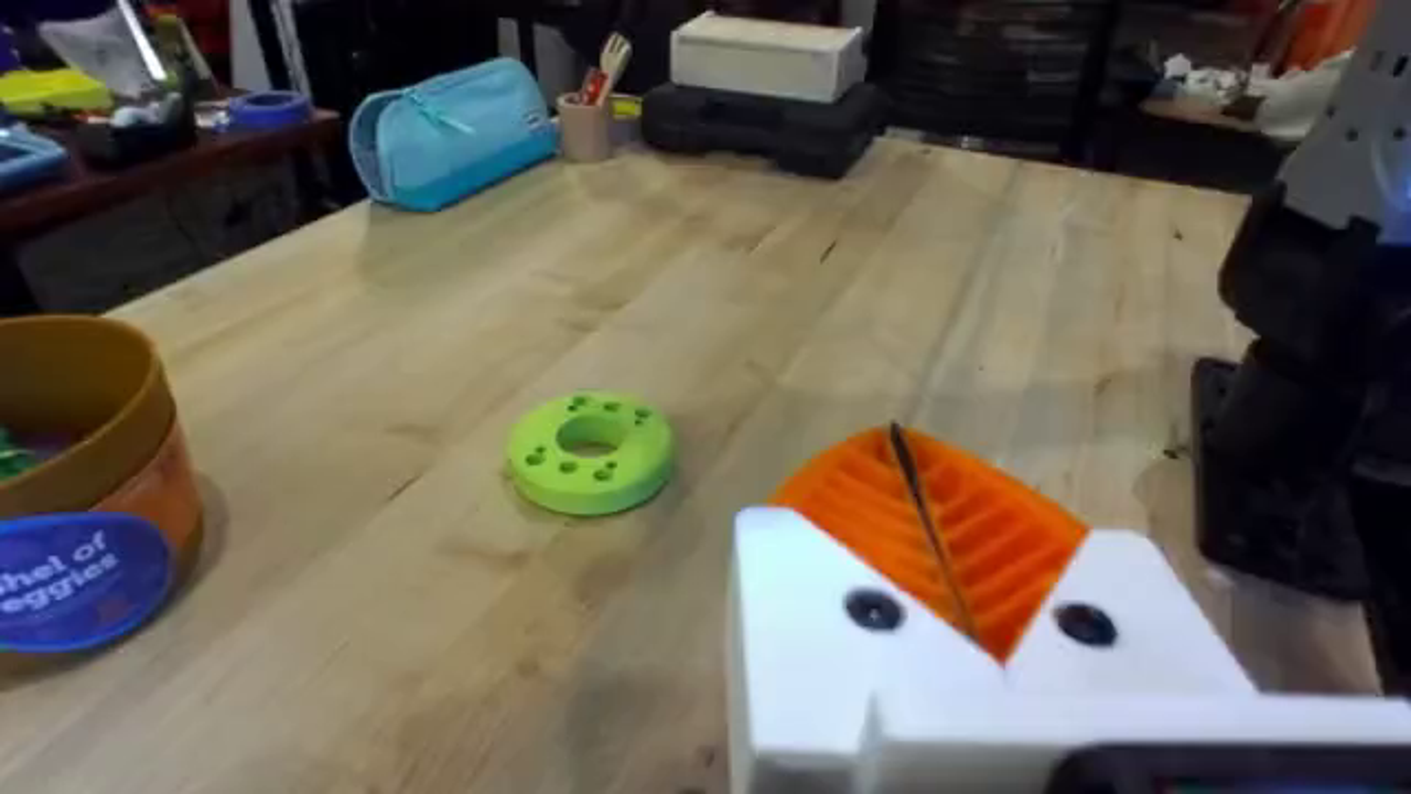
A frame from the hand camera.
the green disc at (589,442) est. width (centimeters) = 9
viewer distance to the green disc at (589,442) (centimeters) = 45
